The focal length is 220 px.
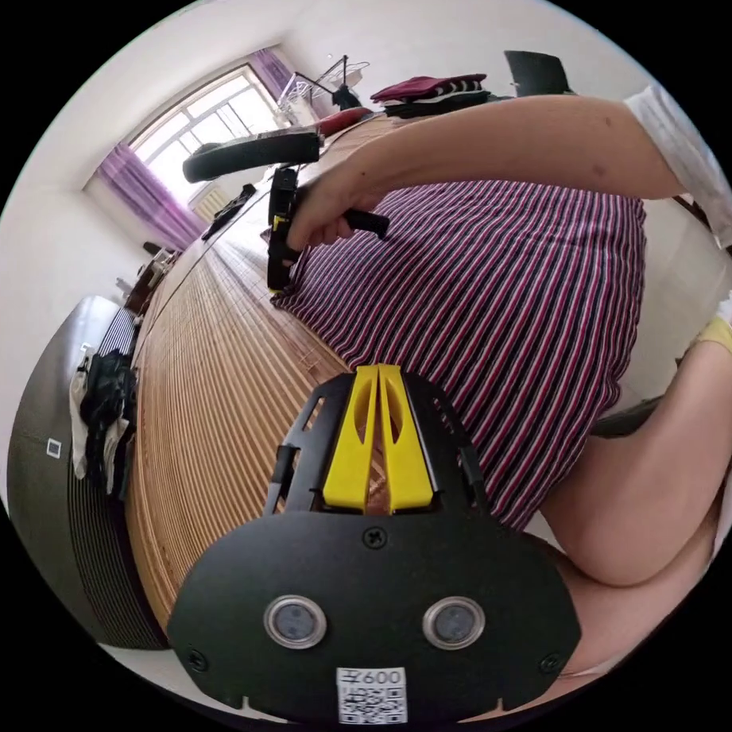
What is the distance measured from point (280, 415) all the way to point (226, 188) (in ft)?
17.334

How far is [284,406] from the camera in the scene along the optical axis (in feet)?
0.804

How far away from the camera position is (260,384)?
278mm

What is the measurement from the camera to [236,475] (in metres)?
0.235

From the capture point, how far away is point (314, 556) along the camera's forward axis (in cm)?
4.1

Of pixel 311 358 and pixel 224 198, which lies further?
pixel 224 198

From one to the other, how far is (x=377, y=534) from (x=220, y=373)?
37.9 centimetres

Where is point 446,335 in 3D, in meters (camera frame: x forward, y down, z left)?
(0.190, -0.027, -0.071)

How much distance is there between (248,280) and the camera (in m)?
0.432

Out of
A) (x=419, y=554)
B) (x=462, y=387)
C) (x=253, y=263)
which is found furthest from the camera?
(x=253, y=263)

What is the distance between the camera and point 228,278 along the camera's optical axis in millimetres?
499

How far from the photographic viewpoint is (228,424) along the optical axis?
0.905 ft

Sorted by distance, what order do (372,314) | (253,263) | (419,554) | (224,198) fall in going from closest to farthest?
(419,554) < (372,314) < (253,263) < (224,198)

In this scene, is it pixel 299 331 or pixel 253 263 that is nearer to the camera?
pixel 299 331

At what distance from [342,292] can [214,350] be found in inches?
11.39

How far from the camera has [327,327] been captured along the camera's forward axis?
0.261 m

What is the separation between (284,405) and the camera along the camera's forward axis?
0.806 ft

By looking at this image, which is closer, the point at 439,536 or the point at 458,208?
the point at 439,536

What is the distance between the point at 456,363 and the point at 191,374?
48.9 cm

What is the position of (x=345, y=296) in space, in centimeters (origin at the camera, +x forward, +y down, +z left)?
(26.7, -8.6, 2.6)

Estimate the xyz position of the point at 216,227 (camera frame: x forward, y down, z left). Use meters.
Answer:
(1.007, -0.816, 0.896)

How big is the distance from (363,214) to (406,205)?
12.4 cm

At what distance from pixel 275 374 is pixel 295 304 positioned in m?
0.105
